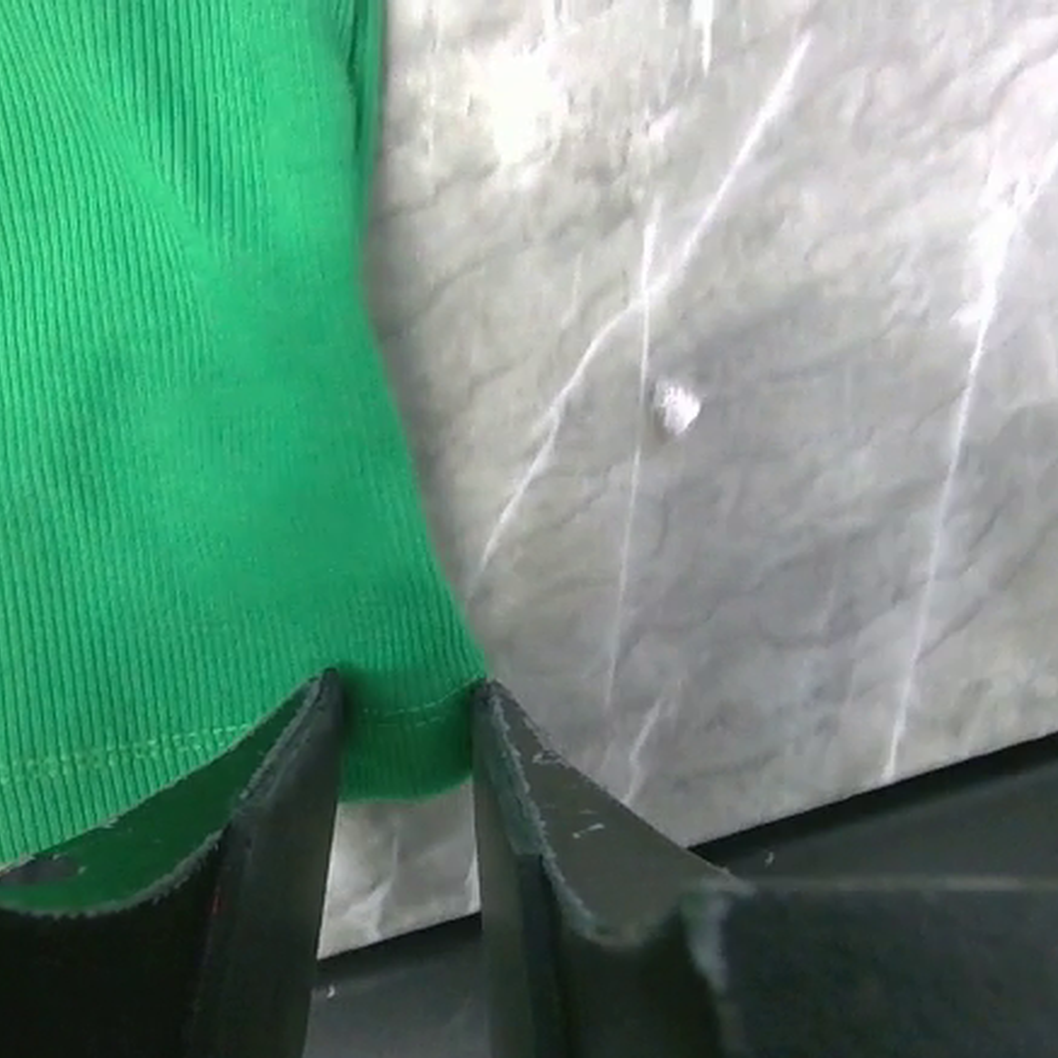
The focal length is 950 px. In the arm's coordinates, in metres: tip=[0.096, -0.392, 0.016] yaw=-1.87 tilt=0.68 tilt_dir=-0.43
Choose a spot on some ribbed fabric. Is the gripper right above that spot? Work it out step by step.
Ribbed fabric: pixel (44, 478)
Where the gripper would land: (404, 699)
Offset right in the picture ≈ -0.053 m
Offset up in the picture ≈ 0.035 m
Picture right, in the arm's axes = (cos(yaw), sin(yaw)) = (cos(-1.87), sin(-1.87)) = (-0.295, -0.956)
Picture up, in the arm's axes = (-sin(yaw), cos(yaw)) = (0.956, -0.295)
Move = offset right · picture right + offset up · picture up = -0.053 · (-0.295, -0.956) + 0.035 · (0.956, -0.295) = (0.049, 0.040) m
New position = tip + move = (0.096, -0.392) + (0.049, 0.040) = (0.145, -0.352) m
Distance to move = √(0.049² + 0.040²) = 0.063 m
Lined up (within 0.02 m)? 0.063 ≥ 0.02, so no
